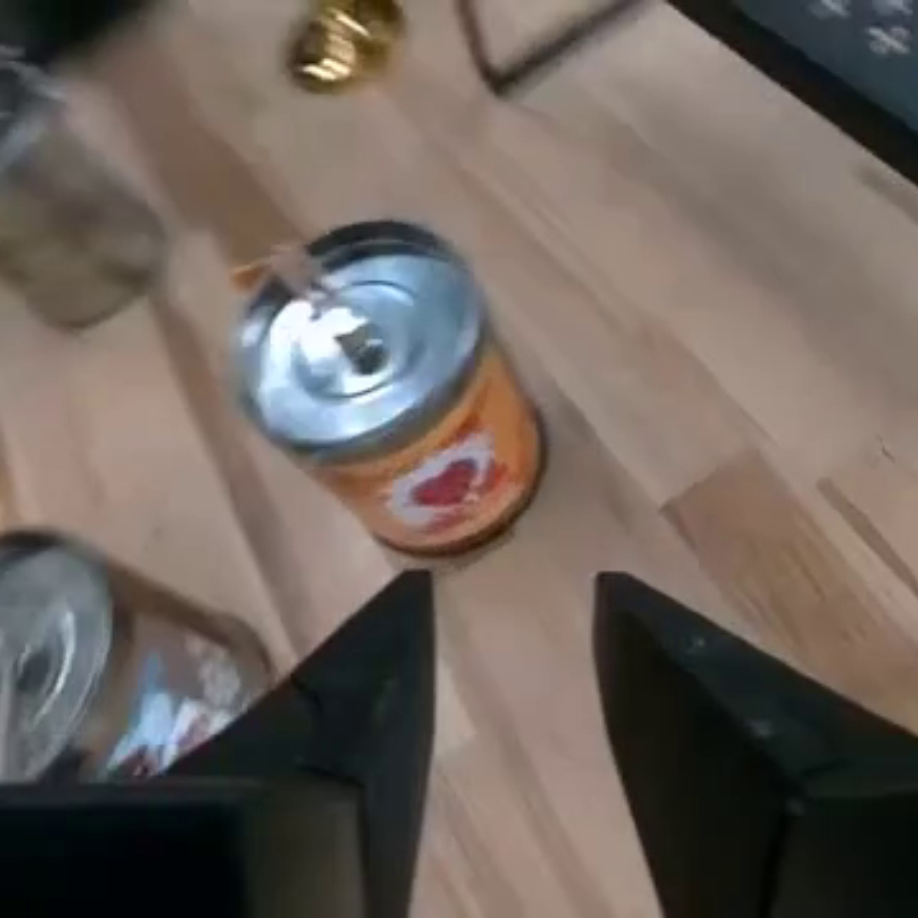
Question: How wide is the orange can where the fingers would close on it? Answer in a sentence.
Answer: My estimate is 0.067m.

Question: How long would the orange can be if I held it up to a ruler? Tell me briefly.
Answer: 0.114m.

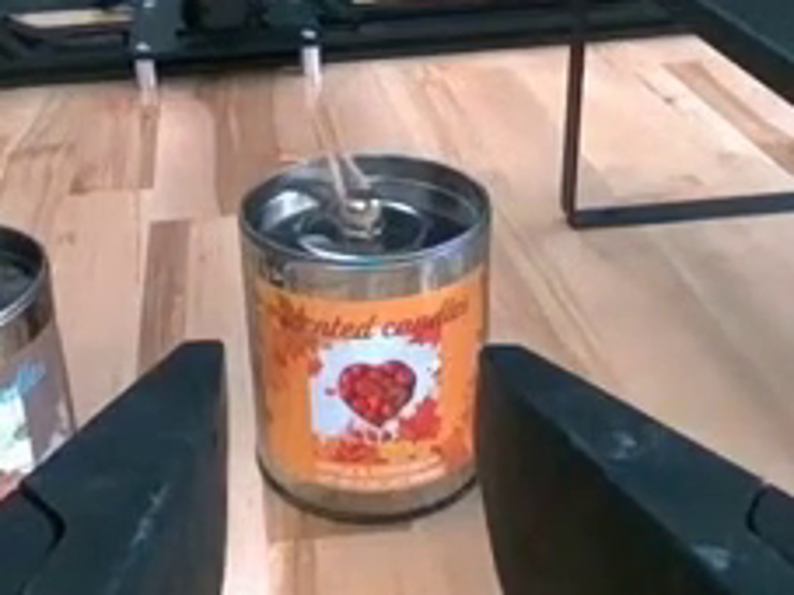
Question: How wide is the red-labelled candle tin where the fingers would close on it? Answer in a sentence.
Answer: My estimate is 0.069m.

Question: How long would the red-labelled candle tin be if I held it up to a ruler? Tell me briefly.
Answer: 0.113m.

